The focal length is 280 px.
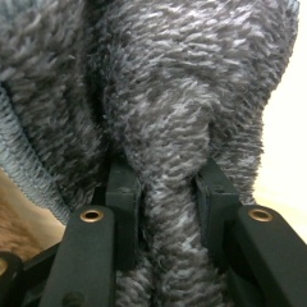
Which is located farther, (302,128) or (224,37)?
(302,128)

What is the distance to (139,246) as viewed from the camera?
8.2 centimetres

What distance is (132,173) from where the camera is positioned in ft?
0.269

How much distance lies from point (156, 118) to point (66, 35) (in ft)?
0.100

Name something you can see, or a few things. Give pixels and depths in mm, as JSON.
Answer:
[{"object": "bunched grey knitted cloth", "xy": [184, 77], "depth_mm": 76}]

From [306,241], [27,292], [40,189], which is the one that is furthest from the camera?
[306,241]

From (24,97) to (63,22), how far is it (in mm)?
19

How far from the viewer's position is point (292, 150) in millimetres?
171

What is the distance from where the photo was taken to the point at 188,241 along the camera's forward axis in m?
0.077

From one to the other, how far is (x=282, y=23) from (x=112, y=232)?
72mm

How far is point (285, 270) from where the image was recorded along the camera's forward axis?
0.055 metres

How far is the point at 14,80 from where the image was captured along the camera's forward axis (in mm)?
59

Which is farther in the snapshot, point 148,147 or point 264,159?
point 264,159

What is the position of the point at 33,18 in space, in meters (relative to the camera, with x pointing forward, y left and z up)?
(0.057, 0.025, 0.028)

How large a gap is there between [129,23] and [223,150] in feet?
0.161

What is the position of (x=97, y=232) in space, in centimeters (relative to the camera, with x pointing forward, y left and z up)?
(6.3, 1.3, -1.8)

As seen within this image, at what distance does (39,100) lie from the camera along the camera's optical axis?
67 mm

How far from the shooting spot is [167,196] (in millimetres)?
79
